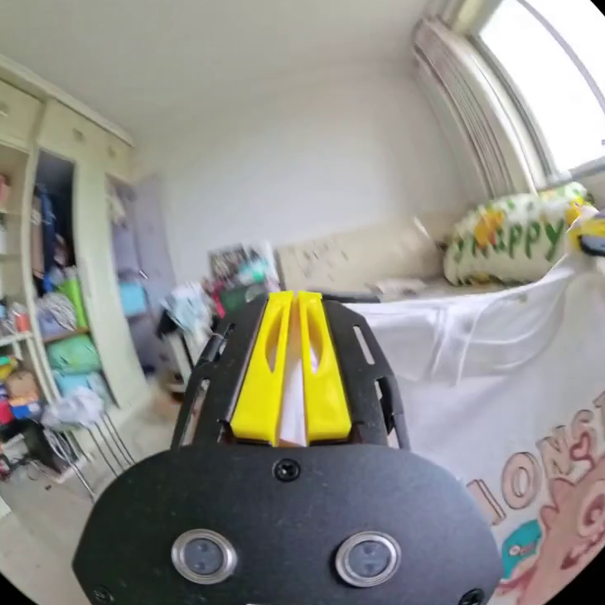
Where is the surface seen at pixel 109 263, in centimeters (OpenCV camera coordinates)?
(-178.7, -33.7, 168.5)

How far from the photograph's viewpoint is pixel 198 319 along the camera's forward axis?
167.3 cm

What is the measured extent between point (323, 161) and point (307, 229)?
2.289 ft

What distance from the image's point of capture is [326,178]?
197.6cm

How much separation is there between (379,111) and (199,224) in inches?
87.54

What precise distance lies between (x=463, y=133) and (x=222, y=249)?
8.389 feet

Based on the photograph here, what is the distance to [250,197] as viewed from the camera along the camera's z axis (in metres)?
2.048

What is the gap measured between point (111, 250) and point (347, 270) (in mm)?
2216

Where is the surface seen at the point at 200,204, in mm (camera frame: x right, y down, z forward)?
(-1027, -986, 2086)

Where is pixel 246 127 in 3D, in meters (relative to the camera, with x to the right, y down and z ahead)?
(-0.567, -1.808, 1.944)

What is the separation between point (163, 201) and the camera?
6.894ft

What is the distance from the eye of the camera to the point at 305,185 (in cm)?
199.9

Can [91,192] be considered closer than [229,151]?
Yes

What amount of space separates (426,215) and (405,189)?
0.316m

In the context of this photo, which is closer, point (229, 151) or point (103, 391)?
point (103, 391)

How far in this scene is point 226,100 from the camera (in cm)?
189.3

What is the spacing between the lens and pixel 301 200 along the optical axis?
6.614 ft

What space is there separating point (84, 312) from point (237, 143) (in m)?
2.135

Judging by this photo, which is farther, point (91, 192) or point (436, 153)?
point (436, 153)

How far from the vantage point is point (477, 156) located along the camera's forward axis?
56.63 inches

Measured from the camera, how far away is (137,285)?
6.828 feet
